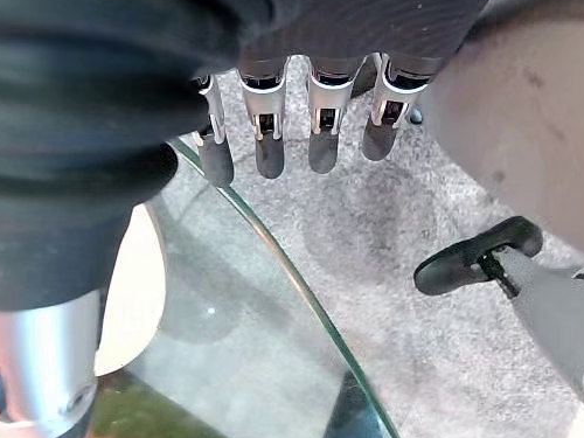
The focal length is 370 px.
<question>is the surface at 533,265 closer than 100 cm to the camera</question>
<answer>Yes.</answer>
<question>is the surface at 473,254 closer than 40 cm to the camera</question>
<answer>No.</answer>
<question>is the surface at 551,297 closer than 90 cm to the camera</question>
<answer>Yes.</answer>
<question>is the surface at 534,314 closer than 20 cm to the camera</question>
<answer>No.</answer>
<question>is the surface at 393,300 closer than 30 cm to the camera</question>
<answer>No.</answer>
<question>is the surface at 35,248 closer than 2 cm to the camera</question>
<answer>No.</answer>
